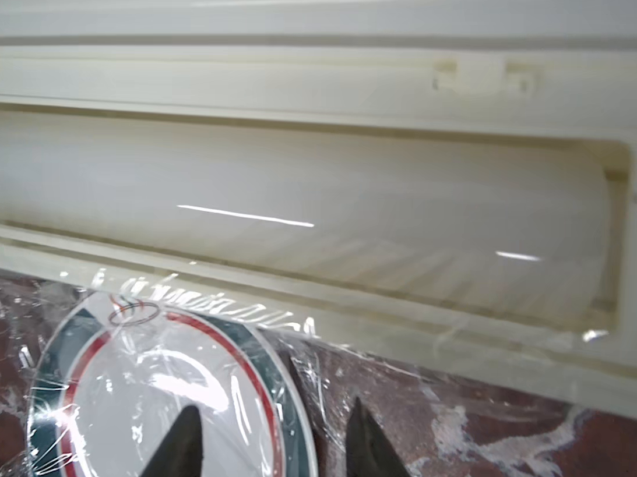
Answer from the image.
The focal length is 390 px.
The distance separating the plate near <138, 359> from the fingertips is 17.4cm.
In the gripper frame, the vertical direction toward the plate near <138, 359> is down.
